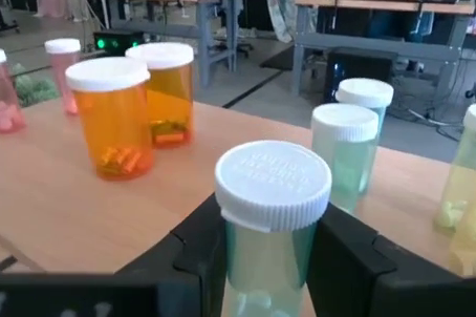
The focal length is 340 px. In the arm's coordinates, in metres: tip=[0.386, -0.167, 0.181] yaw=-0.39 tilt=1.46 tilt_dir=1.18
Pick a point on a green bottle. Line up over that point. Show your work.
Green bottle: pixel (269, 226)
Going straight down, the gripper lands at: (264, 301)
Gap right in the image ≈ 0.000 m
Gap up in the image ≈ -0.027 m, ignoring height (the point only appears above the landing spot because of the viewpoint)
Image right, in the arm's axes = (cos(yaw), sin(yaw)) = (cos(-0.39), sin(-0.39)) = (0.925, -0.380)
Image up, in the arm's axes = (-sin(yaw), cos(yaw)) = (0.380, 0.925)
Move = gap right · image right + gap up · image up = 0.000 · (0.925, -0.380) + (-0.027) · (0.380, 0.925) = (-0.010, -0.025) m
Target = tip + move = (0.386, -0.167) + (-0.010, -0.025) = (0.376, -0.192) m
Length of the move = √((-0.010)² + (-0.025)²) = 0.027 m
Lined up before moving (within 0.02 m)? 0.027 ≥ 0.02, so no
